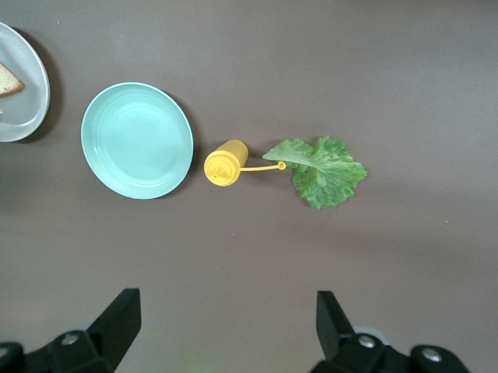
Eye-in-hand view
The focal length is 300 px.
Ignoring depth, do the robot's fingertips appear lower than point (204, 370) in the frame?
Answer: no
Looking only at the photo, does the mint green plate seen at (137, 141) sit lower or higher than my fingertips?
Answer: higher
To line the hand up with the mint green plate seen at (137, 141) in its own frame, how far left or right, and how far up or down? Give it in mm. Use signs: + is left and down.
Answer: 186, -98
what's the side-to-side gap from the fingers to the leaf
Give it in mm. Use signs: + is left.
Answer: -142
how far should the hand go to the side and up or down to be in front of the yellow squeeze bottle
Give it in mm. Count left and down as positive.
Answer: 21, -63
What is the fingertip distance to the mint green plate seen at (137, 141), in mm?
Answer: 437
